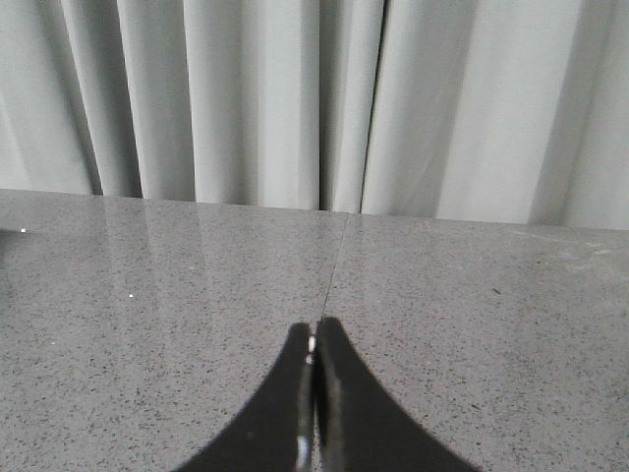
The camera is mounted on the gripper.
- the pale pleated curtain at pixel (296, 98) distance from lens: 629 mm
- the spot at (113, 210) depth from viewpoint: 684 mm
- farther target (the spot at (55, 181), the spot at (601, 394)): The spot at (55, 181)
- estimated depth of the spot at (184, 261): 546 mm
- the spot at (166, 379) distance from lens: 370 mm
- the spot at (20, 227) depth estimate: 628 mm
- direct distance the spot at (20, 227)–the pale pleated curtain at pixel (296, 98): 392 mm
